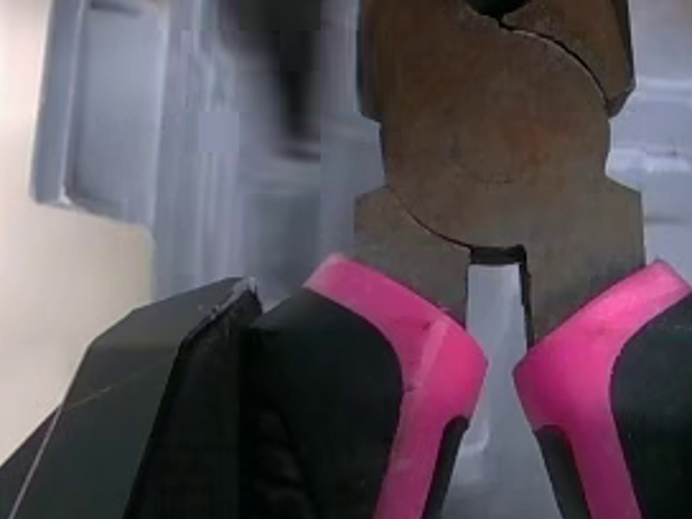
Does the camera see pixel <497, 237> at a greater distance than pixel <169, 258>? Nope
What's the camera depth reading for pixel <403, 512>, in centimeters? Leave out the unit. 8.7
Distance between the pliers near <492, 54> and pixel <403, 512> please
Use centimeters. Leave out the unit. 4.5
Say the depth of the pliers near <492, 54>. Use centimeters. Leave out the unit. 9.9
Distance from camera to pixel <535, 362>: does it exceed 20 cm? Nope
